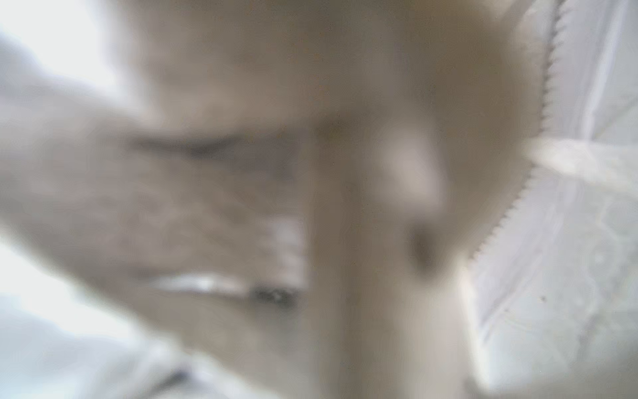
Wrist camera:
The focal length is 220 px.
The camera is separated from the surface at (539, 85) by 6.8 centimeters.
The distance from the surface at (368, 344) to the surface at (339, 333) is 1.0 centimeters.
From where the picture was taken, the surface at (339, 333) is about 7.7 centimeters away.
